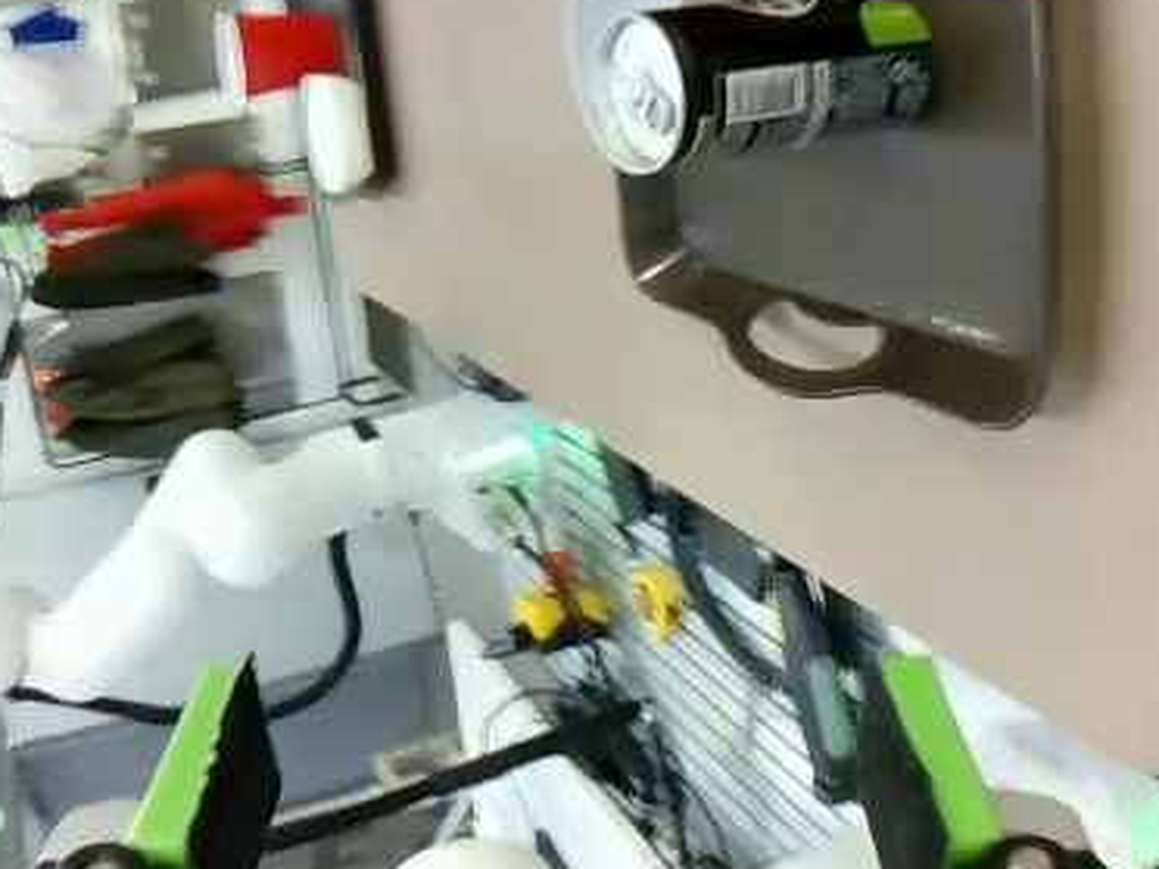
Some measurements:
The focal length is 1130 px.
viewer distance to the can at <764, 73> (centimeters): 34
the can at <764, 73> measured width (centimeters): 5
